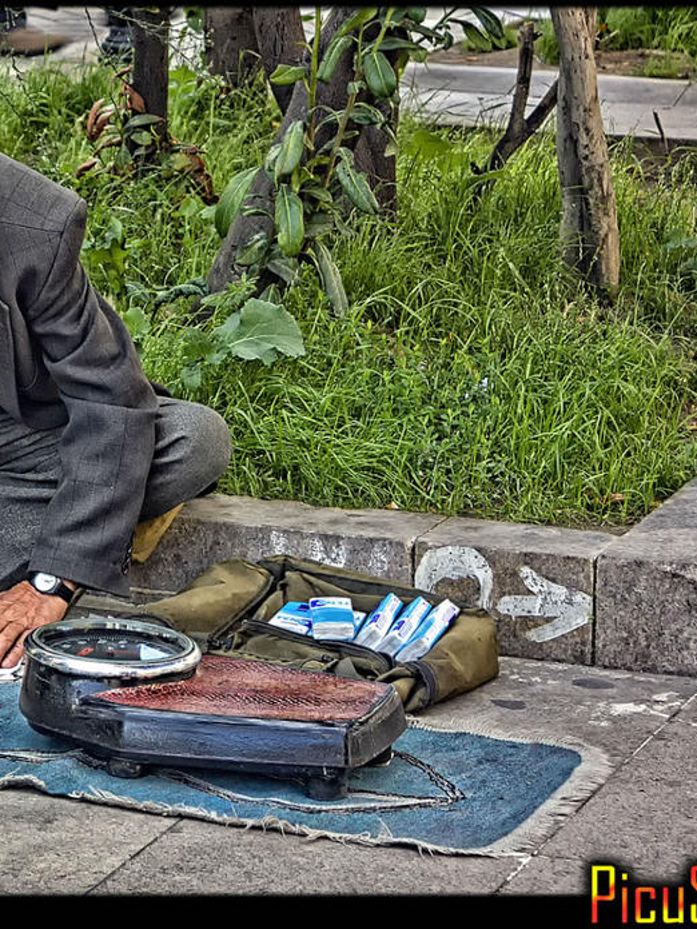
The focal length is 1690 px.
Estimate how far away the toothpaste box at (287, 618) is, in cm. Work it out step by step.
Edge pixels: (268, 622), (311, 622)
True size ≈ 8.6 cm
Size in pixels = 311 − 268 = 43 px
Depth = focal length × true size ÷ size in pixels = 1690 × 8.6 ÷ 43 = 338.0 cm
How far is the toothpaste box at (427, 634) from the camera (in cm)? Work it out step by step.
Edge pixels: (452, 602), (403, 663)
True size ≈ 15.2 cm
Size in pixels = √((452 − 403)² + (663 − 602)²) = 78 px
Depth = focal length × true size ÷ size in pixels = 1690 × 15.2 ÷ 78 = 329.3 cm
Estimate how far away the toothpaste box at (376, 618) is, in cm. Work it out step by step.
Edge pixels: (397, 596), (361, 646)
True size ≈ 12.1 cm
Size in pixels = √((397 − 361)² + (646 − 596)²) = 62 px
Depth = focal length × true size ÷ size in pixels = 1690 × 12.1 ÷ 62 = 329.8 cm
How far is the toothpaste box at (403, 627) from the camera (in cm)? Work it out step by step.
Edge pixels: (424, 598), (384, 654)
True size ≈ 13.5 cm
Size in pixels = √((424 − 384)² + (654 − 598)²) = 69 px
Depth = focal length × true size ÷ size in pixels = 1690 × 13.5 ÷ 69 = 330.7 cm
